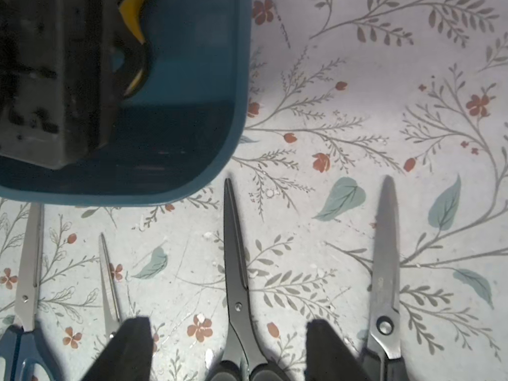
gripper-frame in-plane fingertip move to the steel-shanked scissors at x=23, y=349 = Left: 142 mm, down: 134 mm.
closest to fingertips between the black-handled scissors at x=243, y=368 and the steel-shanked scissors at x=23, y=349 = The black-handled scissors.
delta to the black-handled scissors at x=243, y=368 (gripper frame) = Right: 12 mm, down: 127 mm, forward: 73 mm.
